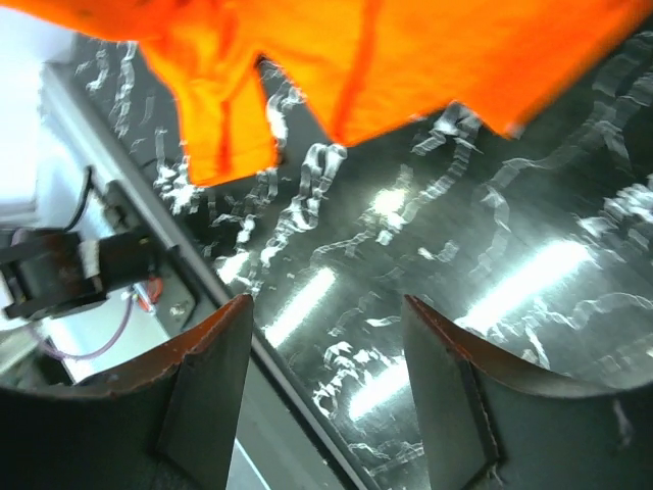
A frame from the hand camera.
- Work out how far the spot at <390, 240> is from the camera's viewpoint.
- about 28.6 cm
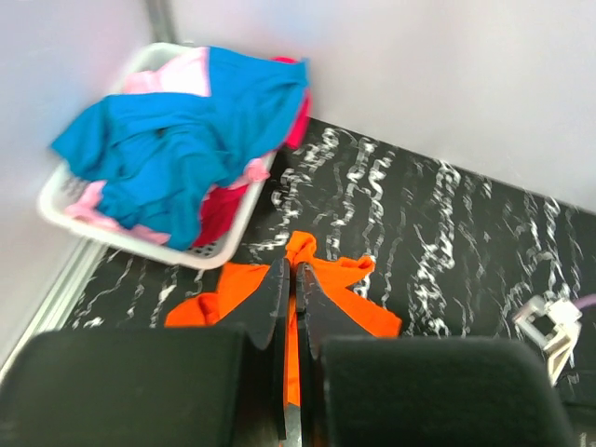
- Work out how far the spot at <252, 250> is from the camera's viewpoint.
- about 57.9 cm
